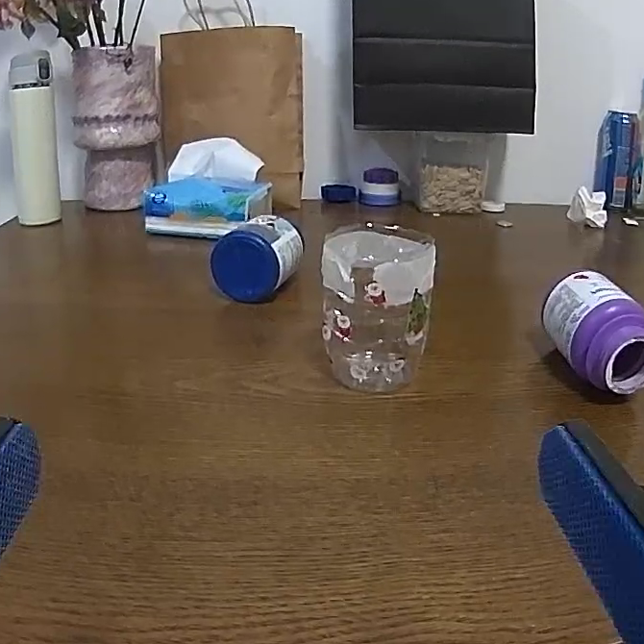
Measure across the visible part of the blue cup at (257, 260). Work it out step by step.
True span: about 6.5 cm
Edge pixels: (240, 225), (275, 295)
Apparent span = sqrt((275 - 240)^2 + (295 - 225)^2) = 78 px
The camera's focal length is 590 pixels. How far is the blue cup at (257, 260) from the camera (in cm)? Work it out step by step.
Depth = focal length * true span / apparent span = 590 * 6.5 / 78 = 49.2 cm
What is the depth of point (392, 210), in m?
0.855
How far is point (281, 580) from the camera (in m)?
0.217
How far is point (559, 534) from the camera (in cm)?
23.1
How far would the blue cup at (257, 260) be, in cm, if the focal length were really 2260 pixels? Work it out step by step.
Depth = focal length * true span / apparent span = 2260 * 6.5 / 78 = 188.3 cm
